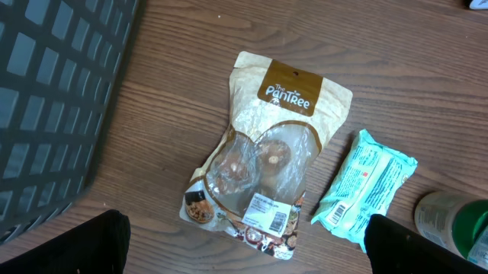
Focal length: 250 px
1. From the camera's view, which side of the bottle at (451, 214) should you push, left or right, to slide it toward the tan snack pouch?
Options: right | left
right
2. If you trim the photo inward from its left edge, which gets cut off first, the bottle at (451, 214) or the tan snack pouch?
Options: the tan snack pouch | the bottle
the tan snack pouch
